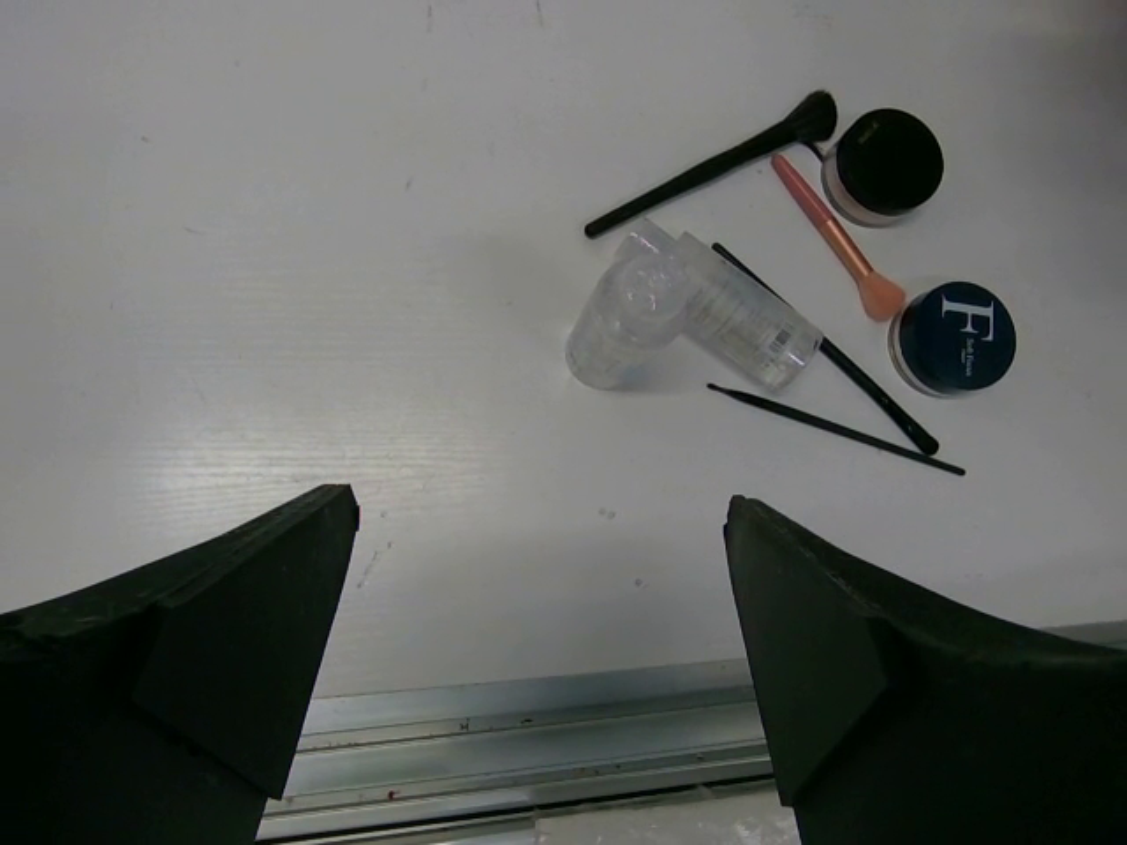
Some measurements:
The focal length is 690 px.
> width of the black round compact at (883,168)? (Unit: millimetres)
Approx. 67 millimetres
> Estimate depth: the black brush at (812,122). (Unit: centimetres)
Approx. 41.2 centimetres
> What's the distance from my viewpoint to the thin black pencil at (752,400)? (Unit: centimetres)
Approx. 38.9 centimetres
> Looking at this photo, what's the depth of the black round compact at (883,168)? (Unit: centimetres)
Approx. 39.2 centimetres
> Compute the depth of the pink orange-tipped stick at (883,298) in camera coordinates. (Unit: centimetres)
Approx. 40.2 centimetres
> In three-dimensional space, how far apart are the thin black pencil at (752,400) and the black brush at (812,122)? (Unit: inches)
Approx. 6.9 inches
